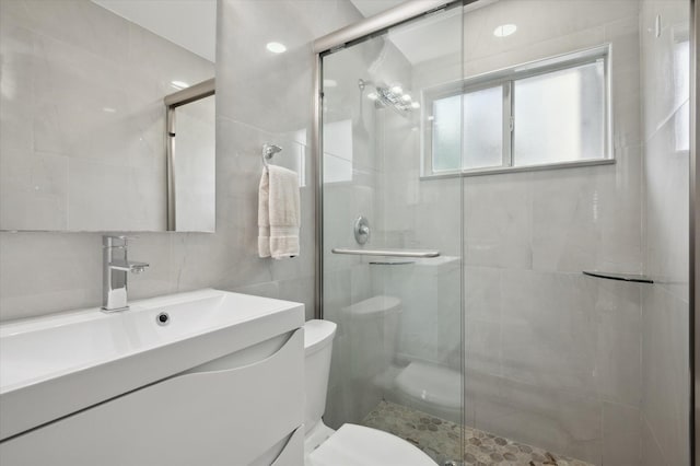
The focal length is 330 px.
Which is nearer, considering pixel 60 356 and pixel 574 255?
pixel 60 356

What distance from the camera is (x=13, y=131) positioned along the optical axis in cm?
73

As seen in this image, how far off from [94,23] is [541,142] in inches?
78.3

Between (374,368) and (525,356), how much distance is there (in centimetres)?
85

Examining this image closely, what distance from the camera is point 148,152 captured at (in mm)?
964

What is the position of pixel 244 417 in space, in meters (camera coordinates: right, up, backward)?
(-0.22, -0.39, -0.70)

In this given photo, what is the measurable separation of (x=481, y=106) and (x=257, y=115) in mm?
1381

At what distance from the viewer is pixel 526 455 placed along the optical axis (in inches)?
66.3

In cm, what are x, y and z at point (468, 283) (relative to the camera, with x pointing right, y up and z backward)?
(69, -30, -192)

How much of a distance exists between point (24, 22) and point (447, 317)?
5.00ft

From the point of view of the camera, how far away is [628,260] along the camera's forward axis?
154 centimetres

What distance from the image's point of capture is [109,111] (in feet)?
2.89

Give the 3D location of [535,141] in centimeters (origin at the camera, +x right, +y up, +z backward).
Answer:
(104, 51, -185)

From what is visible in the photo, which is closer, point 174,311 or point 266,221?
point 174,311

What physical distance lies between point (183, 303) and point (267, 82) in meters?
0.96

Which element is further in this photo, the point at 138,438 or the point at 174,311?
the point at 174,311

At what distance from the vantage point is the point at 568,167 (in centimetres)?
167

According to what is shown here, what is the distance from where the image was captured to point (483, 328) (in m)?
1.88

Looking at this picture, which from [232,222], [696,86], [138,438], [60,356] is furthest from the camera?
[232,222]

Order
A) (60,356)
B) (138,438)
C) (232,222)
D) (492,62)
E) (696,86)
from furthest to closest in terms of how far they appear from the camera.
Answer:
(492,62), (232,222), (696,86), (60,356), (138,438)

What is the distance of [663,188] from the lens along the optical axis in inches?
47.1

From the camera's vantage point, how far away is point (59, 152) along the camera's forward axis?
0.79 m

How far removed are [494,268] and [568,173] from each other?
23.9 inches
